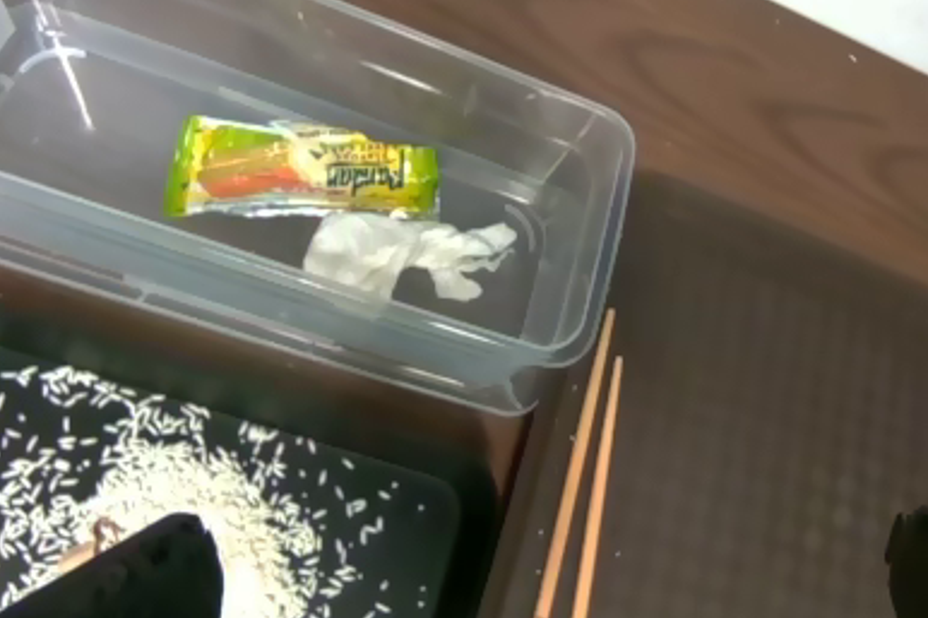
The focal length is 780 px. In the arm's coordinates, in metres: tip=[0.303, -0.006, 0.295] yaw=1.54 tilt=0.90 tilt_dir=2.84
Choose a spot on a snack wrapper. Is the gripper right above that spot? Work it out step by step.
Snack wrapper: at (299, 171)
Going straight down, the gripper lands at: (340, 588)
Gap right in the image ≈ -0.043 m
Gap up in the image ≈ 0.203 m
Image right, in the arm's axes = (cos(yaw), sin(yaw)) = (cos(1.54), sin(1.54)) = (0.031, 1.000)
Image up, in the arm's axes = (-sin(yaw), cos(yaw)) = (-1.000, 0.031)
Move = gap right * image right + gap up * image up = -0.043 * (0.031, 1.000) + 0.203 * (-1.000, 0.031) = (-0.204, -0.037) m
Target = tip + move = (0.303, -0.006) + (-0.204, -0.037) = (0.099, -0.043) m
Length of the move = sqrt((-0.204)^2 + (-0.037)^2) = 0.207 m
Lined up (within 0.02 m)? 0.207 >= 0.02, so no
